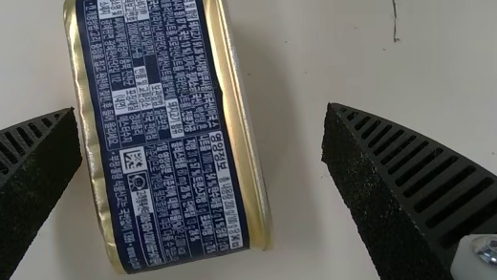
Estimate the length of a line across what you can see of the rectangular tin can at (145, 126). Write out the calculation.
True size ≈ 5.0 cm
Edge pixels: (84, 139), (245, 106)
Size in pixels = √((245 − 84)² + (139 − 106)²) = 164 px
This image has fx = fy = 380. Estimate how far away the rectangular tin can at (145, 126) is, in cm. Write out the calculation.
Distance from the camera = focal length × true size / size in pixels = 380 × 5.0 / 164 = 11.6 cm
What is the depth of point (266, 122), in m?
0.17
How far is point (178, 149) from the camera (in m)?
0.11
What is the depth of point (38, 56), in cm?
16.2
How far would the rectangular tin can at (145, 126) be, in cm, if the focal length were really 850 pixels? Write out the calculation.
Distance from the camera = focal length × true size / size in pixels = 850 × 5.0 / 164 = 25.9 cm
